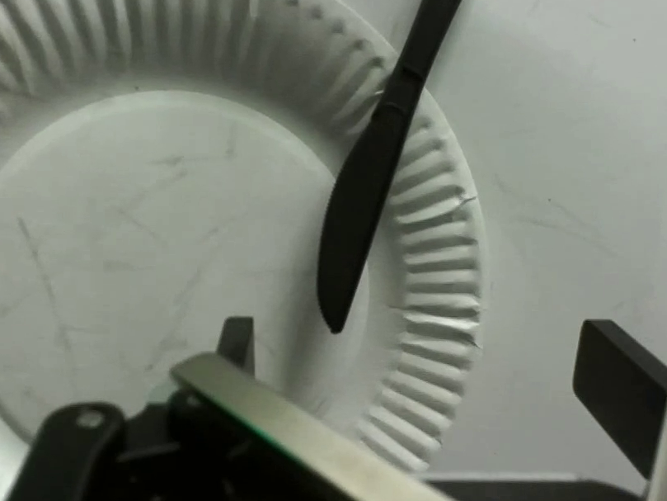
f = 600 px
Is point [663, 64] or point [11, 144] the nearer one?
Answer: point [11, 144]
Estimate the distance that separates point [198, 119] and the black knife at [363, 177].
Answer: approximately 6.0 cm
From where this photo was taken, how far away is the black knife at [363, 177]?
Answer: approximately 20.7 cm
